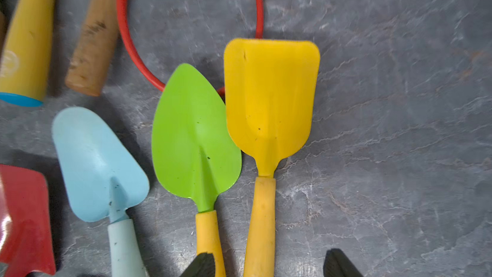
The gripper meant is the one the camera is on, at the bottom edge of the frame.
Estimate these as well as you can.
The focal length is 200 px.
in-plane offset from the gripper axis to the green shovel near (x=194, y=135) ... Left: 2.6 in; up: 0.9 in.
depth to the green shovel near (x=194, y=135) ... 6.9 in.
